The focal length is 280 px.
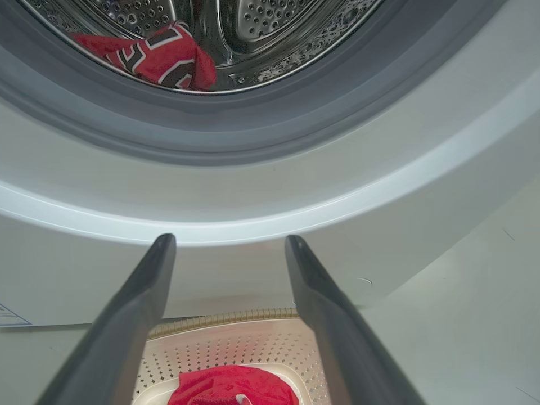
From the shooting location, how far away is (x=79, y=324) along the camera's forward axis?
1.155 ft

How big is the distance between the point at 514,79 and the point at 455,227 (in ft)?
0.518

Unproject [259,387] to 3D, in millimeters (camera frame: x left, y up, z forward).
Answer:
(13, -222, 330)

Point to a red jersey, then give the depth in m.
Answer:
(157, 56), 0.195 m

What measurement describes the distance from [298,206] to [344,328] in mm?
182

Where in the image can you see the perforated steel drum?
(269,23)

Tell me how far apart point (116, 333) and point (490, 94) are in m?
0.244

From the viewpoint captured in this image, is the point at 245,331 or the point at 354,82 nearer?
the point at 354,82

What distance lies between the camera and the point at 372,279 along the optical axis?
374mm

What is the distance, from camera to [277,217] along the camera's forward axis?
0.808ft

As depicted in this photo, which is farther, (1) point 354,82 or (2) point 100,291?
(2) point 100,291

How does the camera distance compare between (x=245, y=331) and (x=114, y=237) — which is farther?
(x=245, y=331)

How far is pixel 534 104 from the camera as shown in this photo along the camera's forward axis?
186mm

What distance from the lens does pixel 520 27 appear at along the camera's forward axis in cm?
16.0

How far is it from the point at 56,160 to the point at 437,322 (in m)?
0.569

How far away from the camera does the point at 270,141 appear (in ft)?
0.605

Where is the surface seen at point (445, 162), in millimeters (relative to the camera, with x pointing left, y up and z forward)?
(-129, 29, 216)

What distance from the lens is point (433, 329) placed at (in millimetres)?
473

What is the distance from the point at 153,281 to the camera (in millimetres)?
74

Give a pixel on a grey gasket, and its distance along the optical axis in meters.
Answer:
(213, 141), 0.179 meters
